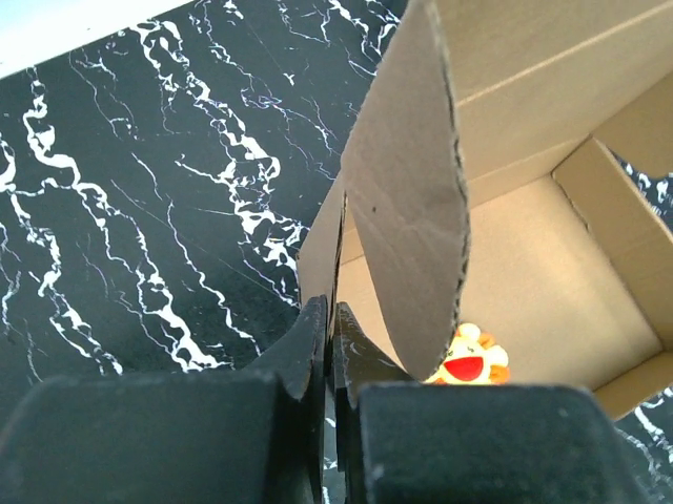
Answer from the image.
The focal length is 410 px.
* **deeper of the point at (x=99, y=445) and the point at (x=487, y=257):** The point at (x=487, y=257).
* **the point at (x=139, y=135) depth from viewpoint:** 36.1 cm.
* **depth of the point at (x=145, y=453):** 3.1 cm.
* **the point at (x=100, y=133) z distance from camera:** 35.9 cm.
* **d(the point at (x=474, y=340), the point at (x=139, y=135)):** 33.2 cm.
